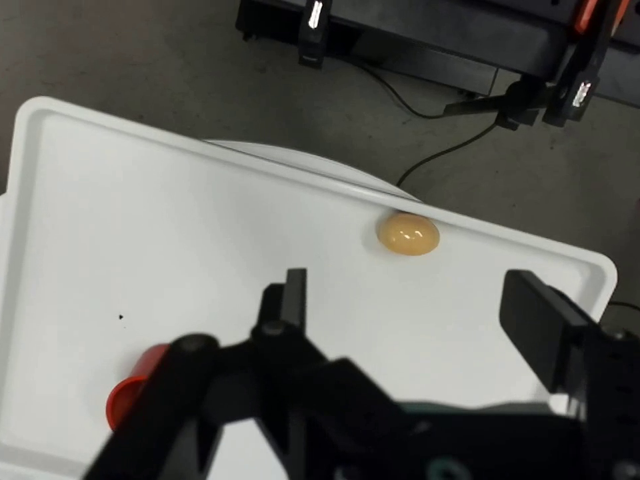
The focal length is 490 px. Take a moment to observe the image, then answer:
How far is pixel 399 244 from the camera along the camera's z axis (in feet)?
1.736

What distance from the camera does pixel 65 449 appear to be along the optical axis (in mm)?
642

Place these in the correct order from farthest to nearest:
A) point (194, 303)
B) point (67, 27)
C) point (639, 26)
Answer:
point (67, 27), point (194, 303), point (639, 26)

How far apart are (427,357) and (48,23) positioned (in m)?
1.300

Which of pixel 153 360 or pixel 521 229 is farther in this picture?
pixel 521 229

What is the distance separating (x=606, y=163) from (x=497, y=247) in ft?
3.287

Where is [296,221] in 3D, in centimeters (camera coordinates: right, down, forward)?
(-2.7, -2.2, 55.6)

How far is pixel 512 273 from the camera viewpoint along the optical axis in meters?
0.163

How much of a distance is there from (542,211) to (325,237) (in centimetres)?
103.5

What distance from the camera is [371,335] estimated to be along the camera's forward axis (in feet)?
1.957

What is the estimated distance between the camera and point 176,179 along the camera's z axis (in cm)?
54.2

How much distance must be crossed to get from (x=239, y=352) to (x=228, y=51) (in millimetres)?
1305

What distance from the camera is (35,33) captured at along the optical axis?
128.6cm

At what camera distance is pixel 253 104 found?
1327mm

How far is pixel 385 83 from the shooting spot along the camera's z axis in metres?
1.299

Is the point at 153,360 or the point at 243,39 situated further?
the point at 243,39

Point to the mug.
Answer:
(149, 361)

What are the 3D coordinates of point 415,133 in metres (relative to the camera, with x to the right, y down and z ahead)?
(0.260, -0.290, 1.338)
